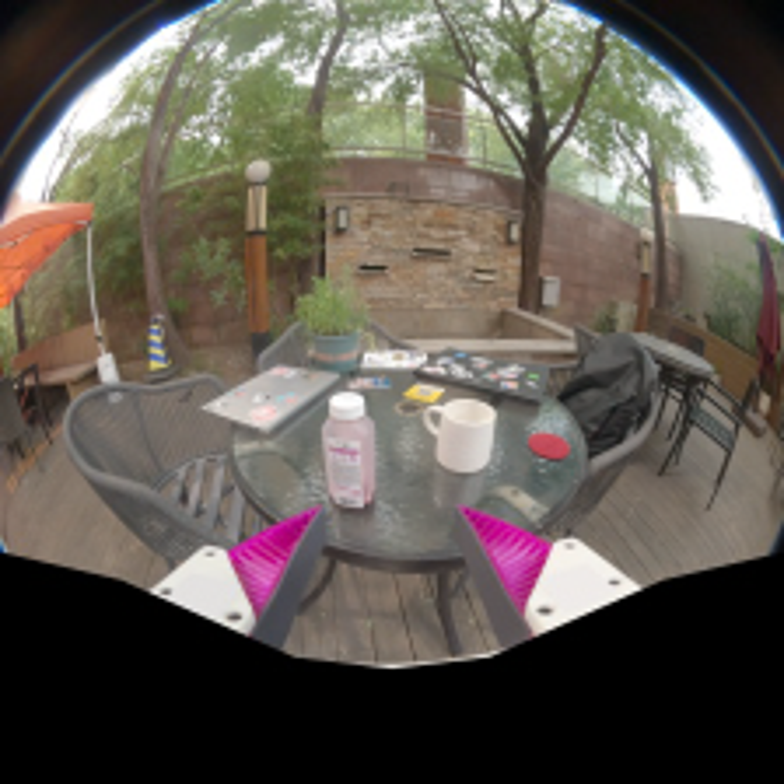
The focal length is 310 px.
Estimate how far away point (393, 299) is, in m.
3.65
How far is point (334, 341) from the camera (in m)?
0.82
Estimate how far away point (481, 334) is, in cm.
397.5
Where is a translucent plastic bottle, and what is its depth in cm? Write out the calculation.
Pixel: (348, 435)
Edge pixels: (323, 449), (372, 449)
Apparent size = 372 - 323 = 49 px
Actual size: about 6.1 cm
Distance = focal length * actual size / apparent size = 310 * 6.1 / 49 = 38.6 cm
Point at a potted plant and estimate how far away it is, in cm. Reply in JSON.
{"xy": [334, 313], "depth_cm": 80.3}
